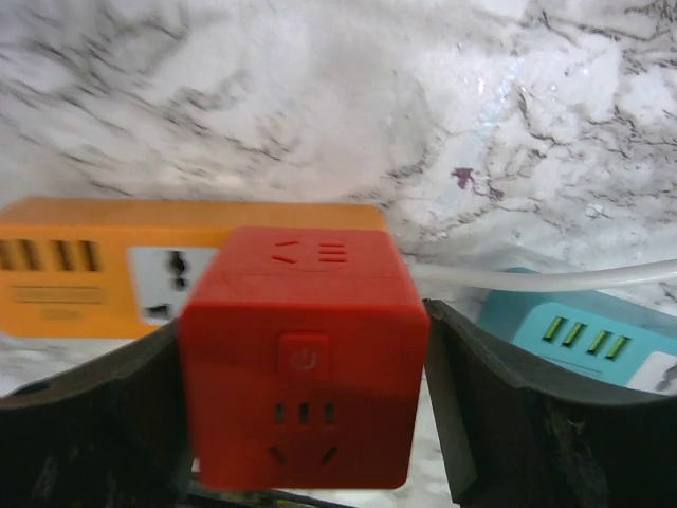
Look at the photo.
Input: 40 mm of clearance, enough for the red cube plug?
Options: No | Yes
Output: No
Input: How far into the scene is the orange power strip at (x=107, y=269), counting from the camera?
Options: 154 mm | 81 mm | 43 mm
Output: 154 mm
